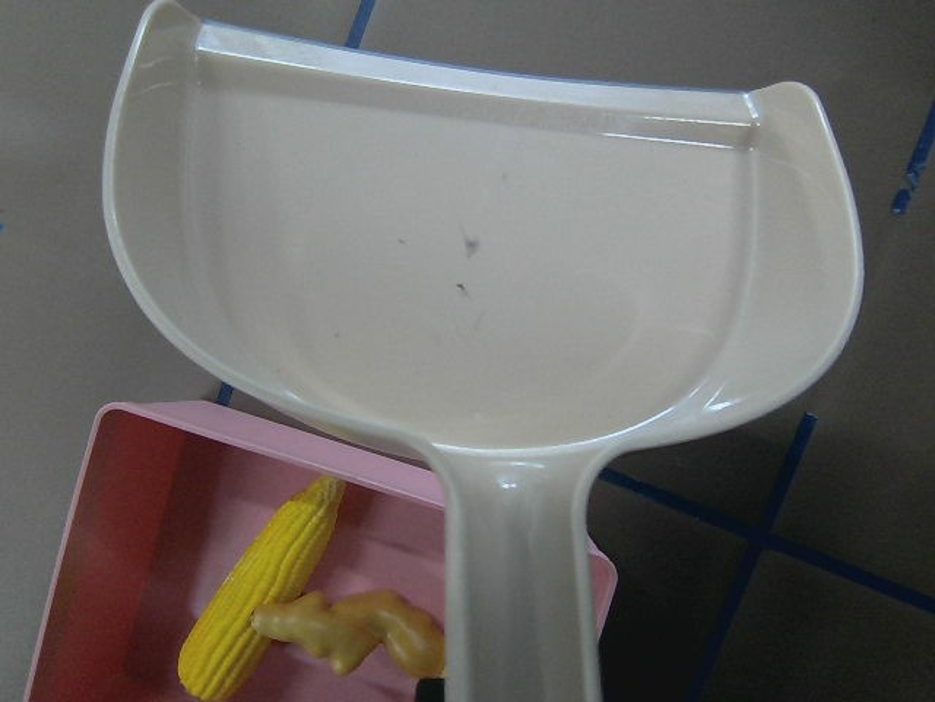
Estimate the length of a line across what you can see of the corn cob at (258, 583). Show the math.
Actual span ≈ 4.2 cm
Edges: (234, 569), (287, 600)
Span in pixels = √((287 − 234)² + (600 − 569)²) = 61 px
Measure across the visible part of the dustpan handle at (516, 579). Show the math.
Actual span ≈ 3.1 cm
Edges: (446, 581), (589, 577)
Span in pixels = √((589 − 446)² + (581 − 577)²) = 143 px
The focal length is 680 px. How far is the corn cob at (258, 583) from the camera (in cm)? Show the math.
Distance = focal length × actual span ÷ span in pixels = 680 × 4.2 ÷ 61 = 46.8 cm
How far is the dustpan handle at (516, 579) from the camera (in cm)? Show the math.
Distance = focal length × actual span ÷ span in pixels = 680 × 3.1 ÷ 143 = 14.7 cm
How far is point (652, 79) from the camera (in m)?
0.452
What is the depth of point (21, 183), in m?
0.474
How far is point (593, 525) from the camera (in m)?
0.468
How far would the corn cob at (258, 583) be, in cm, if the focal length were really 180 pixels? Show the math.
Distance = focal length × actual span ÷ span in pixels = 180 × 4.2 ÷ 61 = 12.4 cm
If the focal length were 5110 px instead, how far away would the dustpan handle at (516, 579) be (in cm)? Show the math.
Distance = focal length × actual span ÷ span in pixels = 5110 × 3.1 ÷ 143 = 110.8 cm
